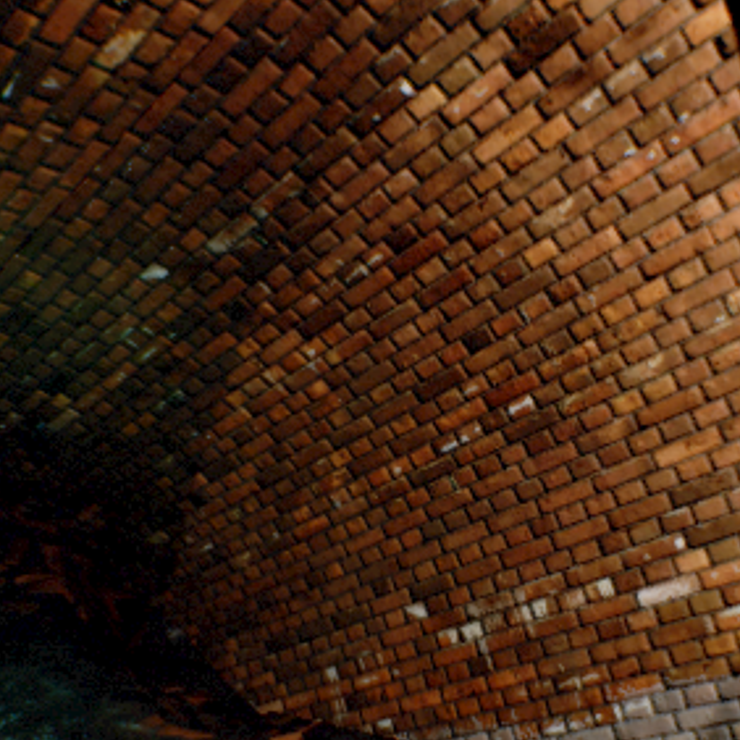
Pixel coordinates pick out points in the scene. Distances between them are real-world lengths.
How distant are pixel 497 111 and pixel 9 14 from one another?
1.62 metres

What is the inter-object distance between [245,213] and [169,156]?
0.38 m

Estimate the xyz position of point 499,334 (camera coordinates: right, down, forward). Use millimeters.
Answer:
(597, -140, 3804)

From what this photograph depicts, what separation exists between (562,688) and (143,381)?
2743 millimetres

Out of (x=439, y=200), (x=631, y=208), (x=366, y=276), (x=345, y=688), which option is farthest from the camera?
(x=345, y=688)

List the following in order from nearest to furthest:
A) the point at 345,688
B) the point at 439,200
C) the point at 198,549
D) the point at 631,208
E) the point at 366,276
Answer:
the point at 631,208, the point at 439,200, the point at 366,276, the point at 345,688, the point at 198,549

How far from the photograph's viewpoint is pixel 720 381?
335cm

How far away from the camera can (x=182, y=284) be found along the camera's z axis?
13.8 ft

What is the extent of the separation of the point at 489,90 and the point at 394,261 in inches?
33.7

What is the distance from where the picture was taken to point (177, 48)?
3.08 m

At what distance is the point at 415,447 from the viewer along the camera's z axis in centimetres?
425

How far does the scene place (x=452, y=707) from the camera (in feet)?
13.7

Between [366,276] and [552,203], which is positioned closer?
[552,203]

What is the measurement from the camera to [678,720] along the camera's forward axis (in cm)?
337

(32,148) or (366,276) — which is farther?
(366,276)

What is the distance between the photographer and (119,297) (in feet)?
14.2

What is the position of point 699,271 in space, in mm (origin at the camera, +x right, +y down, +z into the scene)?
(1307, -374, 3295)

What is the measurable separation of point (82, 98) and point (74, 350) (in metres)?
1.76

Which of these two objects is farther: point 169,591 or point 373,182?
point 169,591

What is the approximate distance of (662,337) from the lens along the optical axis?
11.3 feet

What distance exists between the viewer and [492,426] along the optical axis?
398 cm

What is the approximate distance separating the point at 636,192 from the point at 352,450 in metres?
1.95

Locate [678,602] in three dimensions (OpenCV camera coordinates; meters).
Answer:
(1.35, 1.01, 3.44)
